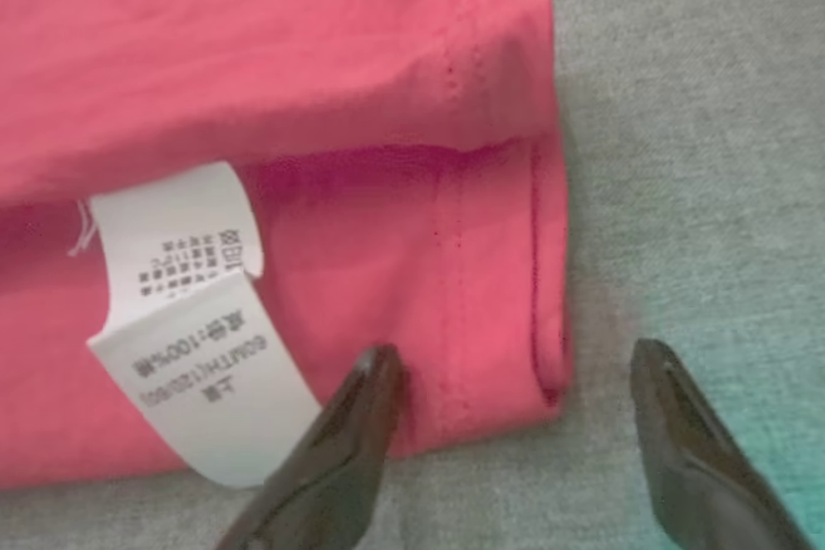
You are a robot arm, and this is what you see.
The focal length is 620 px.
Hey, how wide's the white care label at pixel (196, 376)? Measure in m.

It measures about 0.025 metres.

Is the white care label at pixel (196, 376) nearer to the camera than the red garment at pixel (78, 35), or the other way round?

It looks like the white care label is nearer.

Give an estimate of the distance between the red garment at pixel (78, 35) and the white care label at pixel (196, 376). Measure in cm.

Straight line: 14.0 centimetres.

